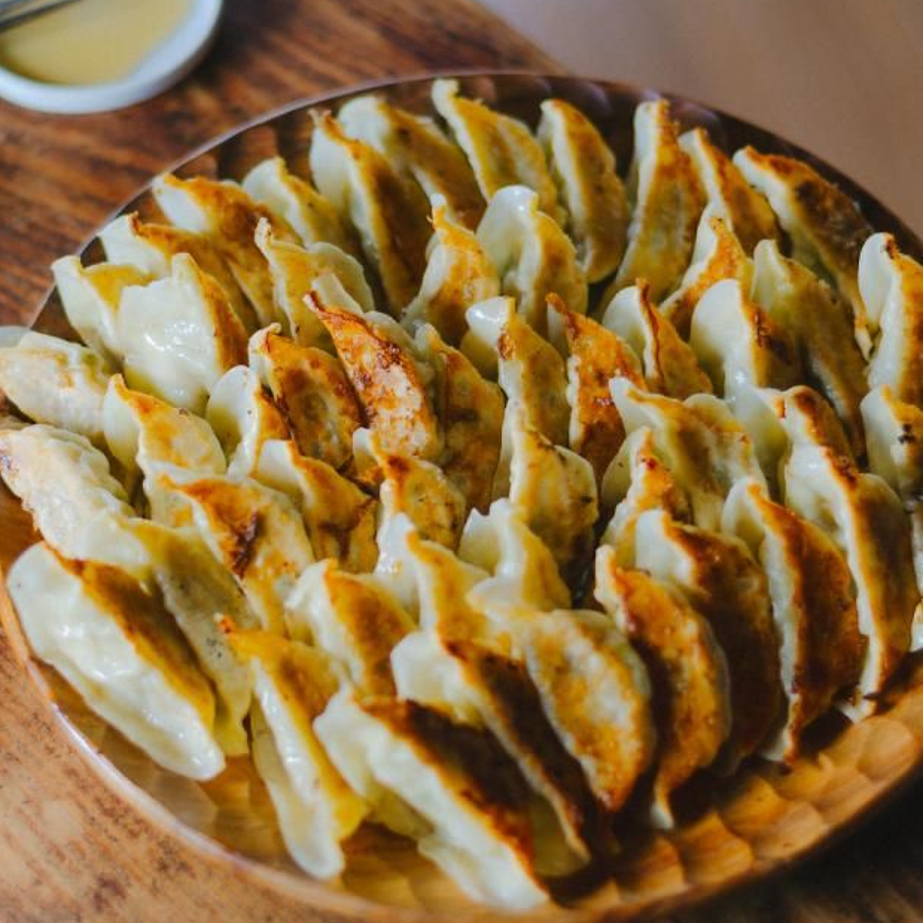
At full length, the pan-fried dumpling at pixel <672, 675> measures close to 7.3 cm.
